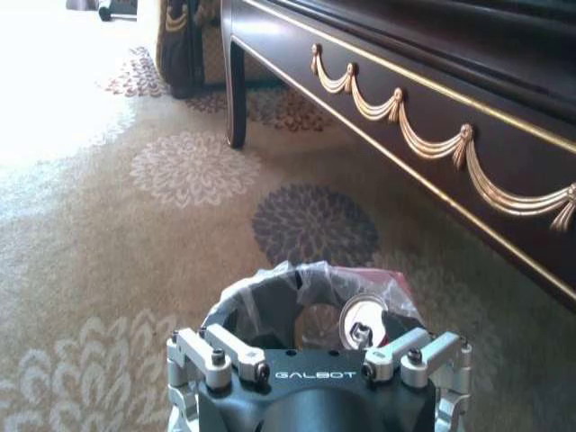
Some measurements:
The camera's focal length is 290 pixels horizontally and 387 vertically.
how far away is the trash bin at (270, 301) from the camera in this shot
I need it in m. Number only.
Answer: 0.322
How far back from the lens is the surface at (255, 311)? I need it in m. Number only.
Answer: 0.315
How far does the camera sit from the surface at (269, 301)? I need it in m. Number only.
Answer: 0.321
